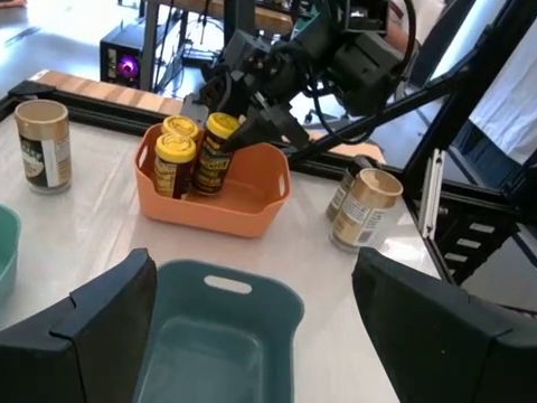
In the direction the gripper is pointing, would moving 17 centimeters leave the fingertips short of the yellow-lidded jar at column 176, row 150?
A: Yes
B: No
A: Yes

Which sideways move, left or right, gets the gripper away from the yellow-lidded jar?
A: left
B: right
B: right

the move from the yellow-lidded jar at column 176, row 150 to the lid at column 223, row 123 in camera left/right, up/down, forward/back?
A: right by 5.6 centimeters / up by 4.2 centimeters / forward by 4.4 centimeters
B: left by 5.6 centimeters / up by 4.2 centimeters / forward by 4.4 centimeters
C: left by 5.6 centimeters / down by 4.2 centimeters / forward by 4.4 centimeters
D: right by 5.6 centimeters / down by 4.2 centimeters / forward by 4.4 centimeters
A: right by 5.6 centimeters / up by 4.2 centimeters / forward by 4.4 centimeters

